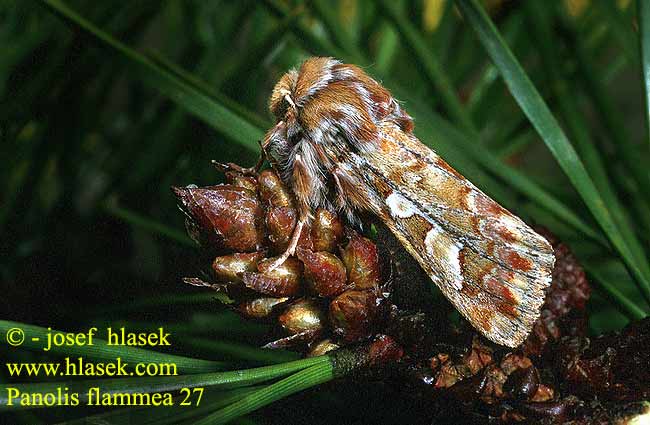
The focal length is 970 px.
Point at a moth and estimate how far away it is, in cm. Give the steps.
Position in the image: (404, 195)
Endpoints: (276, 85), (538, 311)
Span in the image = sqrt((538 - 276)**2 + (311 - 85)**2) = 346 px
Real span ~ 1.9 cm
Depth = focal length * real span / span in the image = 970 * 1.9 / 346 = 5.3 cm
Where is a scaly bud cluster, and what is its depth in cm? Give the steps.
Position in the image: (298, 284)
Endpoints: (174, 188), (374, 330)
Span in the image = sqrt((374 - 174)**2 + (330 - 188)**2) = 245 px
Real span ~ 1.1 cm
Depth = focal length * real span / span in the image = 970 * 1.1 / 245 = 4.4 cm
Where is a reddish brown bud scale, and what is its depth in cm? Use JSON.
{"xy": [223, 217], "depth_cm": 4.5}
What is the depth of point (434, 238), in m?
0.05
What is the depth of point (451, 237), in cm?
5.3
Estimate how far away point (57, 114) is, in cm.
6.3
